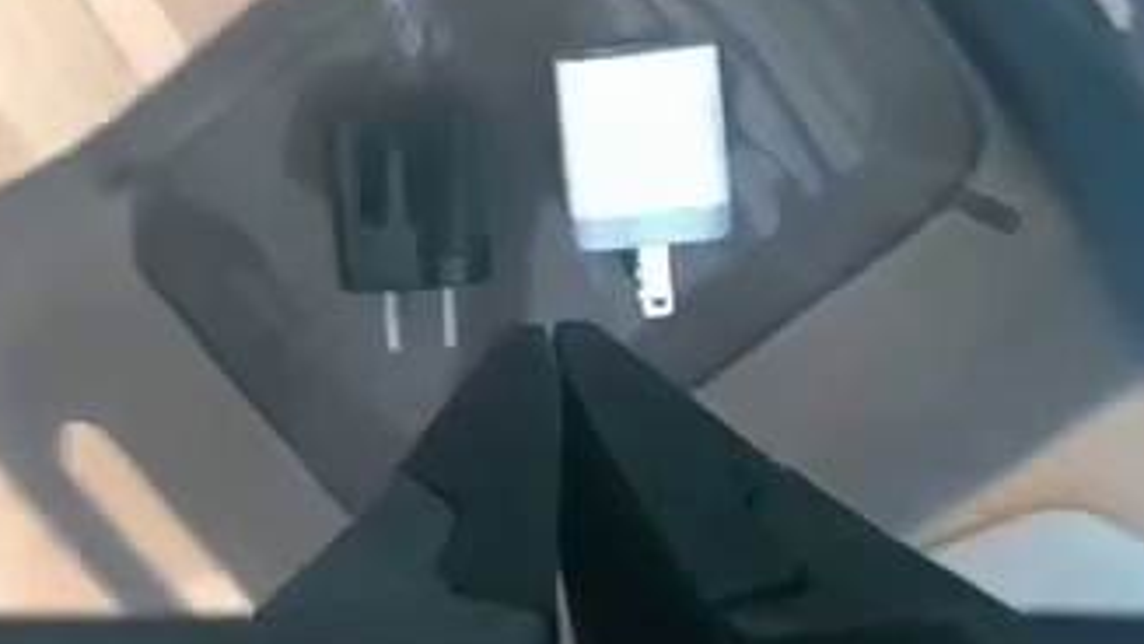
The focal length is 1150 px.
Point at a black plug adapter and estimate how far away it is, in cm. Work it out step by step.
Pixel: (404, 145)
Opposite edges: (337, 229), (484, 217)
Span in the image = sqrt((484 - 337)^2 + (229 - 217)^2) = 147 px
Actual span ≈ 3.2 cm
Distance from the camera = focal length * actual span / span in the image = 1150 * 3.2 / 147 = 25.0 cm
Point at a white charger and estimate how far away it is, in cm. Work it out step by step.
Pixel: (638, 99)
Opposite edges: (564, 189), (728, 176)
Span in the image = sqrt((728 - 564)^2 + (189 - 176)^2) = 165 px
Actual span ≈ 3.2 cm
Distance from the camera = focal length * actual span / span in the image = 1150 * 3.2 / 165 = 22.3 cm
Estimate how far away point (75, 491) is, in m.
0.280
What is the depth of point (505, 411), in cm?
8.2
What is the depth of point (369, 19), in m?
0.257
